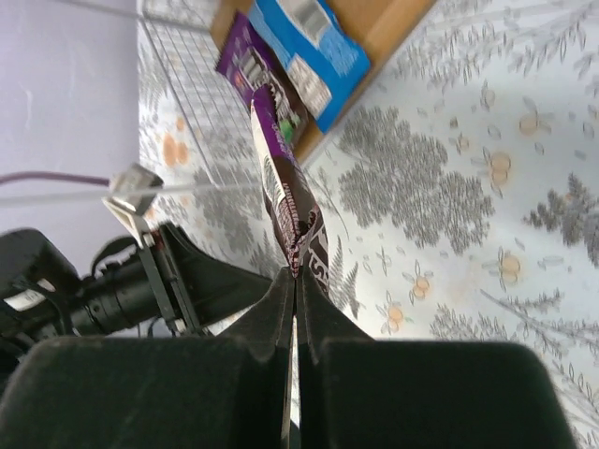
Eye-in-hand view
what is distance of point (500,168) to the camera Answer: 210 millimetres
Is point (94,387) nearer to the point the photo was taken from than point (521,131)? Return a boolean. Answer: true
Distance of point (97,69) from the lens? Answer: 558 millimetres
Along the viewing direction, how far away is point (185,251)? Answer: 326 millimetres
What's the camera's distance to point (199,201)? Answer: 485 millimetres
Could you work out the distance between point (97,69) and point (94,387)? Answer: 655 millimetres
depth from camera for point (344,188) Answer: 298 millimetres
